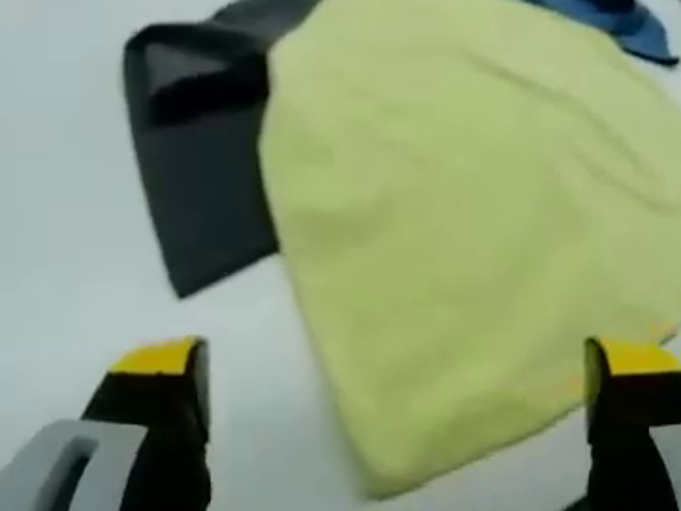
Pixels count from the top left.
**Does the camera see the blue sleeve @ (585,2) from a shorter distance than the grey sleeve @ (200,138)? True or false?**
False

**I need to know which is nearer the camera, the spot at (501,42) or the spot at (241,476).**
Going with the spot at (241,476).

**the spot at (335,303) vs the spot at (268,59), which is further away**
The spot at (268,59), by depth.

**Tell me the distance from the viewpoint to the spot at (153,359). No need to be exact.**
Close to 10 centimeters.

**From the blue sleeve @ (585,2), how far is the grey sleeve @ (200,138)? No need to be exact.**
Best guess: 46 centimeters.

